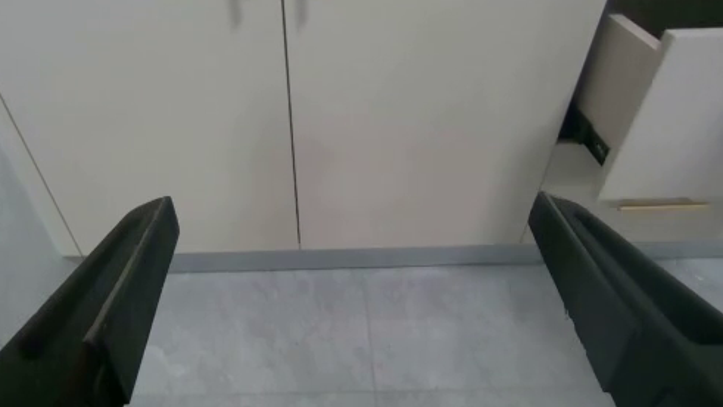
Give me the depth of pixel (x=589, y=103).
[A] 73.0 centimeters
[B] 44.2 centimeters
[C] 26.7 centimeters
[D] 16.2 centimeters
=> A
What's the straight distance from pixel (x=427, y=173) over to pixel (x=102, y=80)?
[A] 87.5 centimeters
[B] 51.6 centimeters
=> B
distance camera pixel (x=427, y=173)
[A] 713.0 centimeters
[B] 168.7 centimeters
[C] 82.1 centimeters
[D] 346.8 centimeters
=> C
Give me the depth of pixel (x=69, y=121).
[A] 70.0 centimeters
[B] 16.3 centimeters
[C] 33.8 centimeters
[D] 145.1 centimeters
=> A
